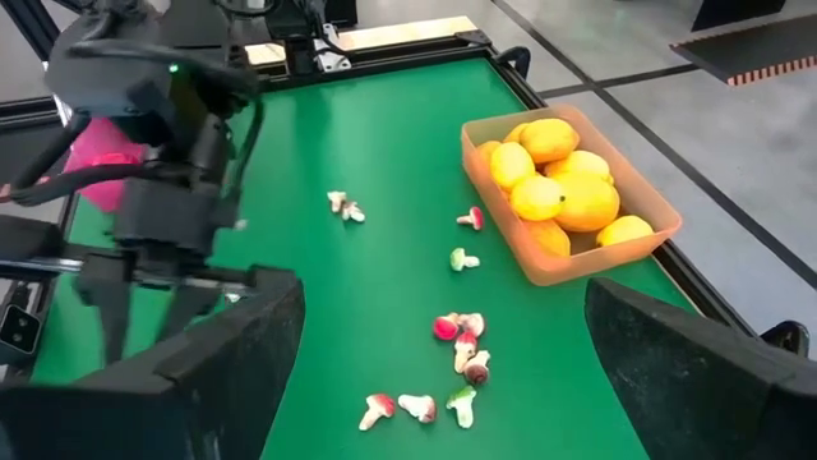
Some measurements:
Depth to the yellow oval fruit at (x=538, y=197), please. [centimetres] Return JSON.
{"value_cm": 47.6}
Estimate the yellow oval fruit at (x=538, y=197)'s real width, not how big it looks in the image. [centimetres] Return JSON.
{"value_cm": 5.9}
